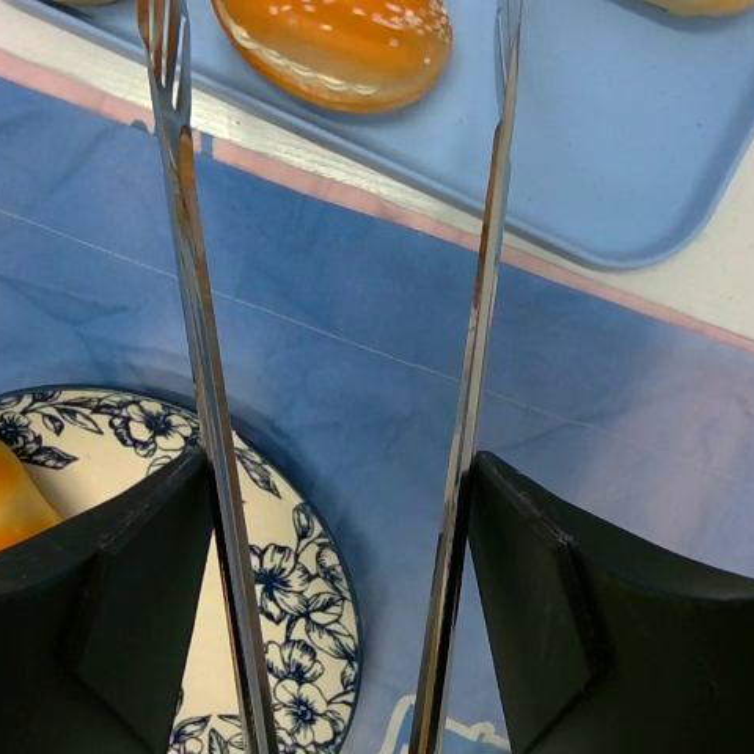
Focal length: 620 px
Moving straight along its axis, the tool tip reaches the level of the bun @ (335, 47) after 12.5cm.
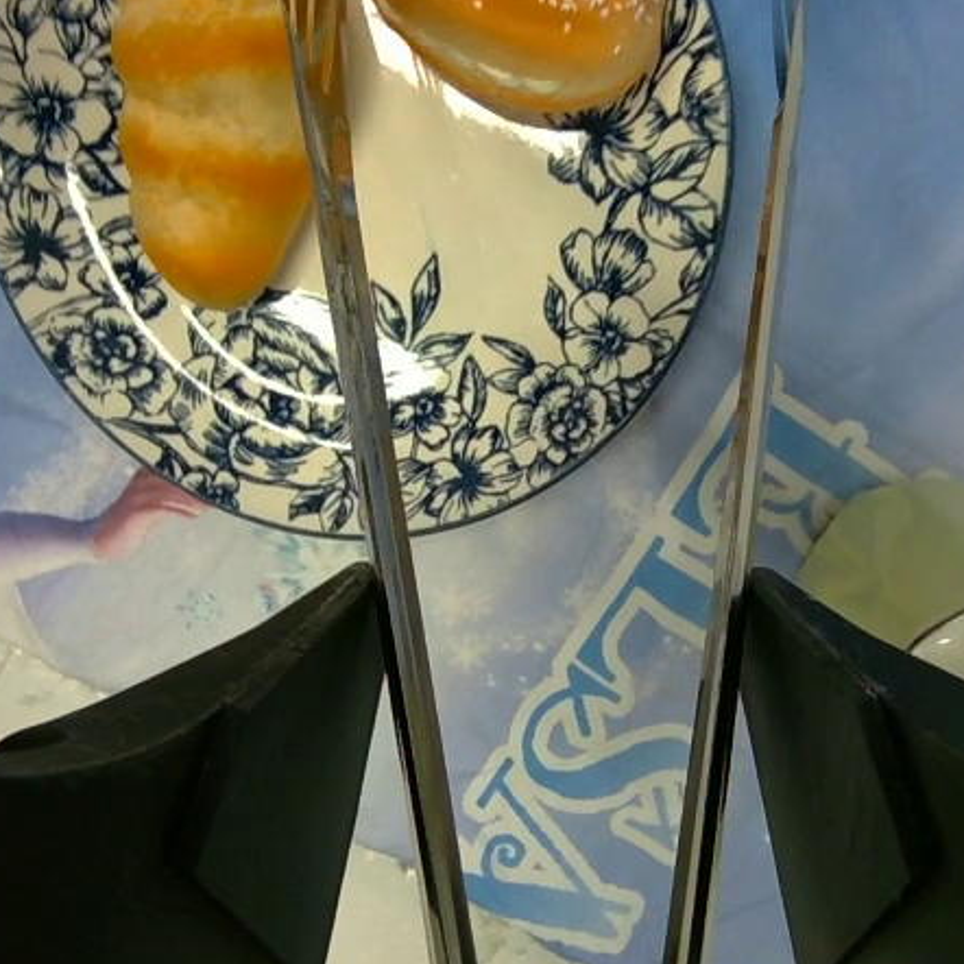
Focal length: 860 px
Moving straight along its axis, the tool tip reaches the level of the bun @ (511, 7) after 12.4cm.
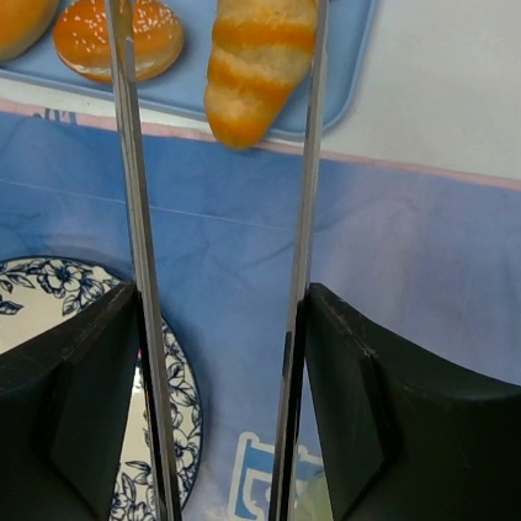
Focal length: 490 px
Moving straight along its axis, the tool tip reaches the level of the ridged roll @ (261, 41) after 16.6cm.
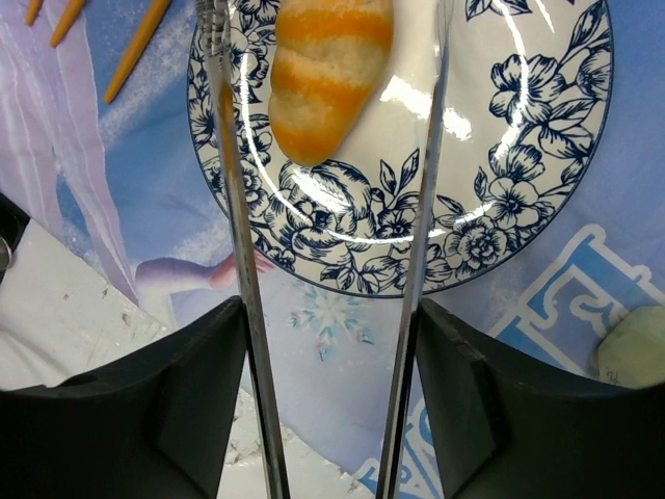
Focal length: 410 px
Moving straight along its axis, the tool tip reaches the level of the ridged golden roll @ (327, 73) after 10.9cm.
